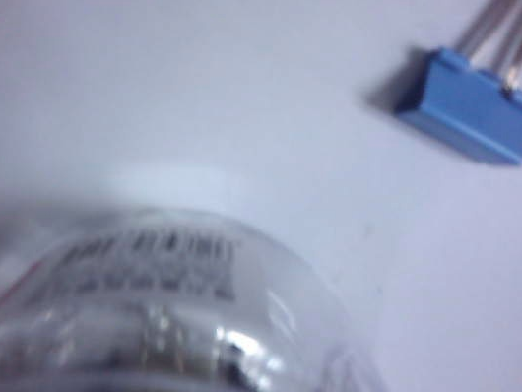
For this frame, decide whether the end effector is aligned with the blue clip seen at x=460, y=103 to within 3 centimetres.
No.
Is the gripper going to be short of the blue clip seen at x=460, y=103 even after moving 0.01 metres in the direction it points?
Yes.
